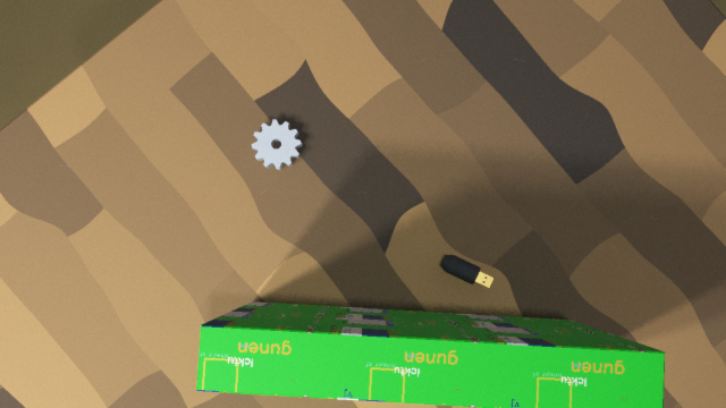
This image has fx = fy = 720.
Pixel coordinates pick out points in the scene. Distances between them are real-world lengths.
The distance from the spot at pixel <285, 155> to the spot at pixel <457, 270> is 15.3 cm.
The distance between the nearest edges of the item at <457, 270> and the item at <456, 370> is 2.1 cm.
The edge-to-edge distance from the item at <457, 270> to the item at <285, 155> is 13.3 cm.
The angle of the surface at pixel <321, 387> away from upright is 90 deg.
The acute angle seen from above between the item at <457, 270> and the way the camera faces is 63 deg.
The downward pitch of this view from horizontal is 86 deg.
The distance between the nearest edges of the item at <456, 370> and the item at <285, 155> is 10.0 cm.
